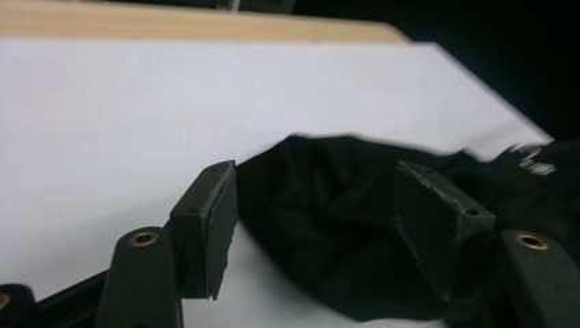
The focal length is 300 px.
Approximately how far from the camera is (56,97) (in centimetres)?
18.7

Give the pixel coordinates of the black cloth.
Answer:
[322, 233]

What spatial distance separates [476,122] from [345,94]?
0.668 feet

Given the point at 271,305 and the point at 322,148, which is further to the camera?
the point at 322,148

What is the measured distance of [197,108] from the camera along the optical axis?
0.23 metres

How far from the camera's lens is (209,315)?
142 mm

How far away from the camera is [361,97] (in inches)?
12.83

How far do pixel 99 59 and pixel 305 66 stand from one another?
0.633 feet

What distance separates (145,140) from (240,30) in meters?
0.22

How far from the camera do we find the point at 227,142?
0.21 metres

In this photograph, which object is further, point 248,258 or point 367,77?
point 367,77

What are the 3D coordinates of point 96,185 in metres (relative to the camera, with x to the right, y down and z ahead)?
(-0.106, 0.011, 0.161)

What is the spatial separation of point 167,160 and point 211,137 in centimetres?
3.7

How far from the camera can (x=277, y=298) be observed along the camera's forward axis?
0.527ft

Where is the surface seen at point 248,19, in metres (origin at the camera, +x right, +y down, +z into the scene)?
(-0.053, -0.184, 0.377)

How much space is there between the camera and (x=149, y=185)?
172 mm

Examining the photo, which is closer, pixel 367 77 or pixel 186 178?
pixel 186 178

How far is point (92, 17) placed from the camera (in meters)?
0.27
